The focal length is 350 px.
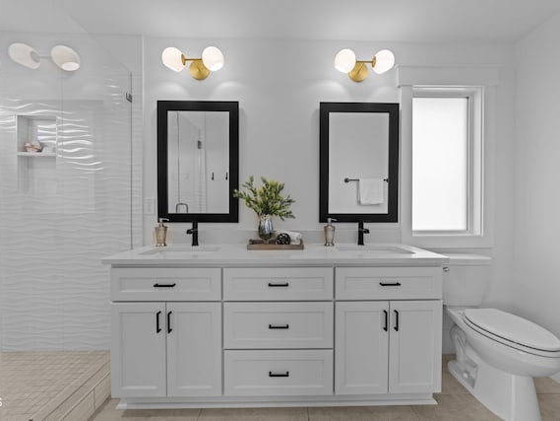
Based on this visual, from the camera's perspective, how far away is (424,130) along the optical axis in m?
2.49

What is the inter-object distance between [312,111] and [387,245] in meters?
1.02

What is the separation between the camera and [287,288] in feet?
5.95

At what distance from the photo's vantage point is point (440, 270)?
1845mm

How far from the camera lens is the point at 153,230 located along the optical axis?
2386 millimetres

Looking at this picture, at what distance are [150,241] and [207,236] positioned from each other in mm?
385

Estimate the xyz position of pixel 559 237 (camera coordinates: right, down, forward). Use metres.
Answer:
(1.67, 0.16, 2.10)

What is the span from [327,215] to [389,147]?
0.62 m

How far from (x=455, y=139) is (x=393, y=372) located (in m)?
1.64

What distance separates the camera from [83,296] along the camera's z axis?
1898 mm

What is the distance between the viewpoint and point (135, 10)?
81.4 inches

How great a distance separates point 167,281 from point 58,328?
549mm

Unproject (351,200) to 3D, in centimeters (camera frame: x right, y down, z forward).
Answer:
(49, -7, 239)

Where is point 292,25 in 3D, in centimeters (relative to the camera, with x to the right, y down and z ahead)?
(8, -115, 220)

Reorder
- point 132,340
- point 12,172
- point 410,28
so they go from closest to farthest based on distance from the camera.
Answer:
point 12,172, point 132,340, point 410,28

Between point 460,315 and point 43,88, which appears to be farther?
point 460,315

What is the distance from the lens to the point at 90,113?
192cm

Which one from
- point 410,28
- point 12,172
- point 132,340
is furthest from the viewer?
point 410,28

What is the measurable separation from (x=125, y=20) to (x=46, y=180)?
117cm

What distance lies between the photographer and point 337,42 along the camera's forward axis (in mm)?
2386

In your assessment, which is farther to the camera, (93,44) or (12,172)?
(93,44)

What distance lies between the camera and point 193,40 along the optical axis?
2.37 meters
